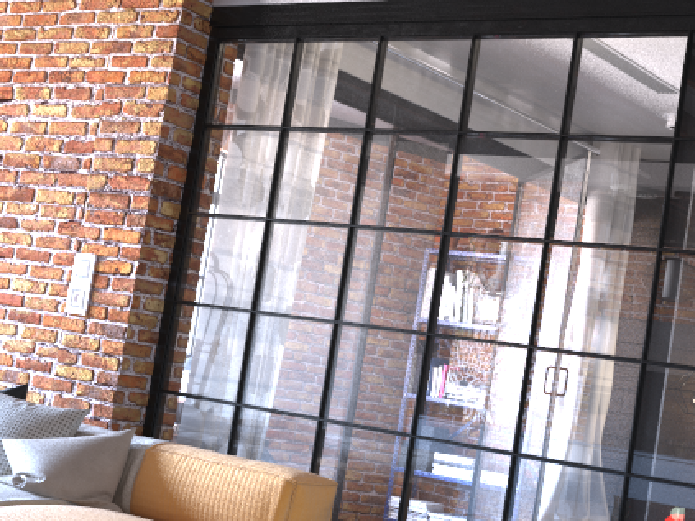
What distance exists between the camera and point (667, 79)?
492 cm

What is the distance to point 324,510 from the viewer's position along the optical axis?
5.02 m

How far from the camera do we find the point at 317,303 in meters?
5.65

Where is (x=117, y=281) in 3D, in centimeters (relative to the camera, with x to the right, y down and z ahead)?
(-95, 9, 602)

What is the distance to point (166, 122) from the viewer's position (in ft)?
19.8

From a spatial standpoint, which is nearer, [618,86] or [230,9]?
[618,86]

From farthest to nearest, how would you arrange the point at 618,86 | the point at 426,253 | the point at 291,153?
the point at 291,153, the point at 426,253, the point at 618,86

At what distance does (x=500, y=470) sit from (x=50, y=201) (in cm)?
244

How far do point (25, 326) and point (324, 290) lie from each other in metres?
1.48

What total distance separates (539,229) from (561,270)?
0.17 m

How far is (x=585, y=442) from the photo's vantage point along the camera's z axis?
4881 mm

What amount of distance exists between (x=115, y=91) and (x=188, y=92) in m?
0.33

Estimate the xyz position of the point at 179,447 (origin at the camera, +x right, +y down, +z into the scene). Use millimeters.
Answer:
(-611, 684, 5319)

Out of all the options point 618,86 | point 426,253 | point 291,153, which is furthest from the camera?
point 291,153

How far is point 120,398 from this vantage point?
19.5ft

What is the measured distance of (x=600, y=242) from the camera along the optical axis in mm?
4972

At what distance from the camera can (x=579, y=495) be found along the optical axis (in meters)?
4.86

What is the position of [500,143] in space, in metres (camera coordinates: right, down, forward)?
(0.55, -0.42, 5.27)

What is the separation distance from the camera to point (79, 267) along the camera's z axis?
20.2ft

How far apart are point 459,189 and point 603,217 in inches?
23.8

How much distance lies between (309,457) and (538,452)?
984 millimetres
